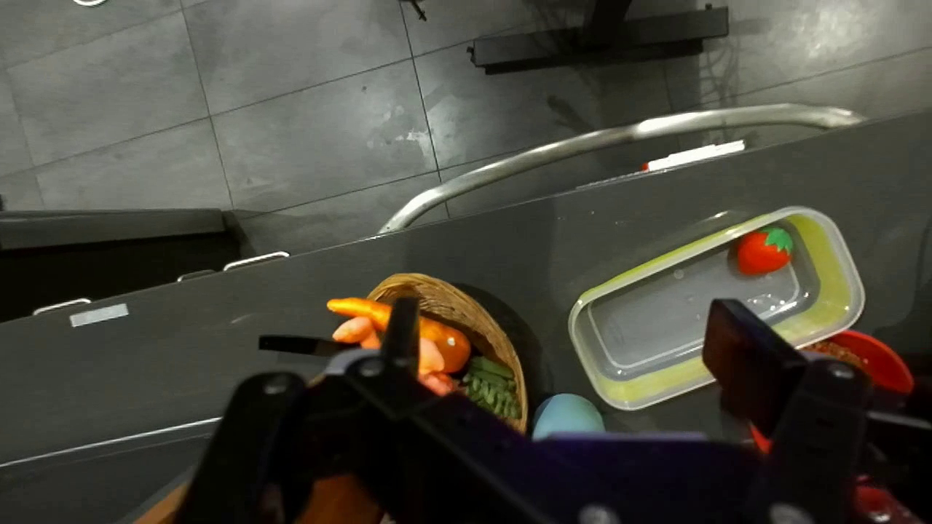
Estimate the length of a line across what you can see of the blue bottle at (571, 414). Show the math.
Actual size ≈ 6.7 cm
Opposite edges: (533, 418), (599, 412)
Apparent size = √((599 - 533)² + (418 - 412)²) = 66 px
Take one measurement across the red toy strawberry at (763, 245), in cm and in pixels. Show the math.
Actual size ≈ 4.2 cm
Opposite edges: (760, 230), (769, 273)
Apparent size = √((769 - 760)² + (273 - 230)²) = 44 px
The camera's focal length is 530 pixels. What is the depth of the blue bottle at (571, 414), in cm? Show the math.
Distance = focal length · actual size / apparent size = 530 · 6.7 / 66 = 53.8 cm
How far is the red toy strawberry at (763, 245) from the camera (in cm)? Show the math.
Distance = focal length · actual size / apparent size = 530 · 4.2 / 44 = 50.6 cm
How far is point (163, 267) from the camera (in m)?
1.12
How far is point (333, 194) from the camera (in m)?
1.34
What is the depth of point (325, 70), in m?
1.31
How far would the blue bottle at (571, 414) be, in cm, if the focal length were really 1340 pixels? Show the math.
Distance = focal length · actual size / apparent size = 1340 · 6.7 / 66 = 136.0 cm
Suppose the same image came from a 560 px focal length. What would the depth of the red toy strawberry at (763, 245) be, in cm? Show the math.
Distance = focal length · actual size / apparent size = 560 · 4.2 / 44 = 53.5 cm
